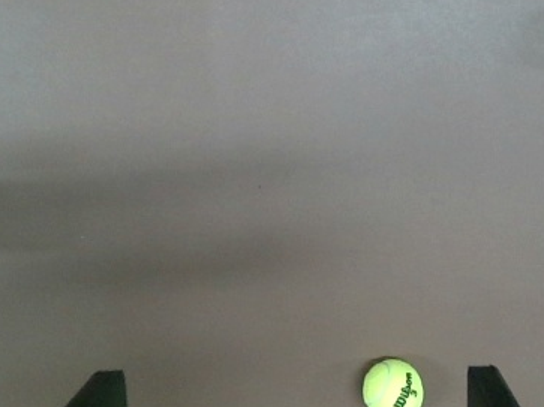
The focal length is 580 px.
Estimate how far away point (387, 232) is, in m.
0.663
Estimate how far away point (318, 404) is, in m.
0.699
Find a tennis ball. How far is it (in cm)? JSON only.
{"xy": [393, 391], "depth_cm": 63.3}
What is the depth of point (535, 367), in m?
0.693
